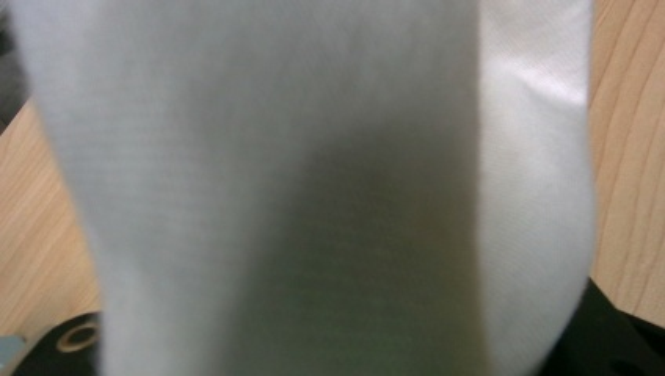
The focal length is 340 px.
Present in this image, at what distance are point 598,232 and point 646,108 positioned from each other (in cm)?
5.5

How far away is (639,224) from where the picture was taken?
0.411ft

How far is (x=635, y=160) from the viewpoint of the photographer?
131 mm

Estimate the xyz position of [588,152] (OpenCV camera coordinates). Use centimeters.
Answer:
(10.0, -1.4, 13.2)

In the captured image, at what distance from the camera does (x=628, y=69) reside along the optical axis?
0.465 feet

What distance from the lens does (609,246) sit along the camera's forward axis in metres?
0.13

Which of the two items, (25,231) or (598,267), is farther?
(25,231)

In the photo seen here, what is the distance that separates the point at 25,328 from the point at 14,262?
0.05 meters

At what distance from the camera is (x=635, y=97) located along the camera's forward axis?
0.452 feet

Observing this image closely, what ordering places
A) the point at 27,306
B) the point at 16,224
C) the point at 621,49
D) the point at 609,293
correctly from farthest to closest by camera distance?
the point at 16,224 → the point at 27,306 → the point at 621,49 → the point at 609,293

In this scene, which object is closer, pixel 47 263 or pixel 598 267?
pixel 598 267

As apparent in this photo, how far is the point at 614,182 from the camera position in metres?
0.13

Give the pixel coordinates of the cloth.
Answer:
(314, 188)

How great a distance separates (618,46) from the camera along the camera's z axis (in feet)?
0.48

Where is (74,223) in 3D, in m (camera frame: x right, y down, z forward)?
(-0.163, 0.022, 0.213)

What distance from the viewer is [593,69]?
0.479ft
